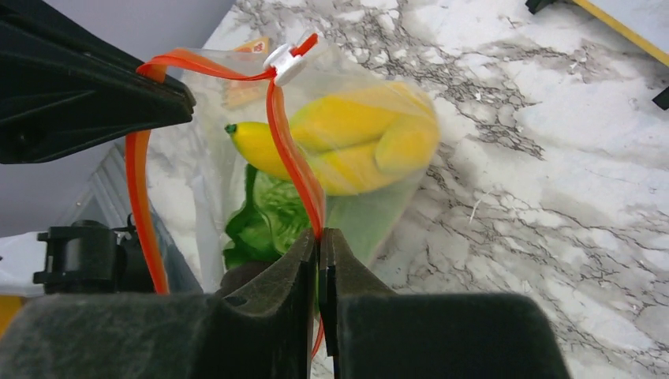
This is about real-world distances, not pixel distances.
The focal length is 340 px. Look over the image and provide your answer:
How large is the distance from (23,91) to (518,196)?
34.6 centimetres

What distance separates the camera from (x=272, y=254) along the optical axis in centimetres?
19.8

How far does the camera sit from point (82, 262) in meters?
0.388

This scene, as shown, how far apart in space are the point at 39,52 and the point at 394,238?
30.6 centimetres

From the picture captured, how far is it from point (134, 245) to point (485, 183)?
467 millimetres

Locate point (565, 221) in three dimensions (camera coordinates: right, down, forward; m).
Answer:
(0.197, 0.026, 0.293)

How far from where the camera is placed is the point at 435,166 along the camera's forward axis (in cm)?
35.7

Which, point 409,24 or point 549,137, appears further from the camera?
point 409,24

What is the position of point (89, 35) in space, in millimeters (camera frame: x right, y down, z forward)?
(-99, -62, 135)

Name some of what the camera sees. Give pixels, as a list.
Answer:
- smooth yellow banana (348, 146)

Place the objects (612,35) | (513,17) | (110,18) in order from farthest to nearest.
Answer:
1. (110,18)
2. (513,17)
3. (612,35)

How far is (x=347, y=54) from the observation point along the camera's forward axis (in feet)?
1.468

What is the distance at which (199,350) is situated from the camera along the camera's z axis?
0.114 ft

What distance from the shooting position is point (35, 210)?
24.75 inches

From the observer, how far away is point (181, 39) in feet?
1.999

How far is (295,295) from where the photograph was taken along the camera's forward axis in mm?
85

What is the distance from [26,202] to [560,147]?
2.703 ft

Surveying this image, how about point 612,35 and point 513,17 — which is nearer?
point 612,35
